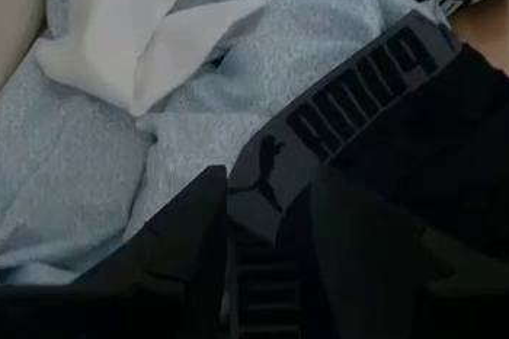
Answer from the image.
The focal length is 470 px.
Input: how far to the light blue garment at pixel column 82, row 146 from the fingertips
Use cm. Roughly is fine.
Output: 18
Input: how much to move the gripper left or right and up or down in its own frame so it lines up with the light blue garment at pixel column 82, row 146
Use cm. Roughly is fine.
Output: 9 to the left, 5 down
